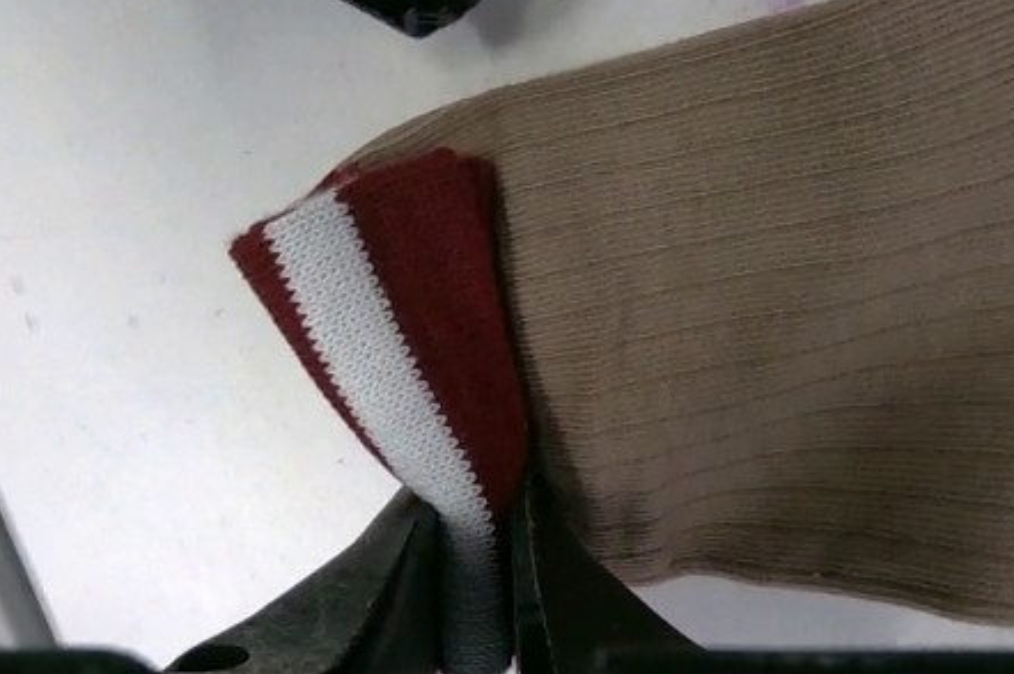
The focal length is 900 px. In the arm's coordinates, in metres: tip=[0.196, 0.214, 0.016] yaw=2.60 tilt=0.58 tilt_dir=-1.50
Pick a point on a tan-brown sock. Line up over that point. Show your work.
Tan-brown sock: at (868, 264)
Going straight down, the gripper lands at: (497, 466)
Offset right in the picture ≈ 0.054 m
Offset up in the picture ≈ 0.043 m
Picture right, in the arm's axes = (cos(yaw), sin(yaw)) = (cos(2.60), sin(2.60)) = (-0.857, 0.516)
Picture up, in the arm's axes = (-sin(yaw), cos(yaw)) = (-0.516, -0.857)
Move = offset right × picture right + offset up × picture up = 0.054 × (-0.857, 0.516) + 0.043 × (-0.516, -0.857) = (-0.068, -0.009) m
Goal = tip + move = (0.196, 0.214) + (-0.068, -0.009) = (0.128, 0.205) m
Distance to move = √((-0.068)² + (-0.009)²) = 0.069 m
Lined up already (within 0.02 m)? 0.069 ≥ 0.02, so no
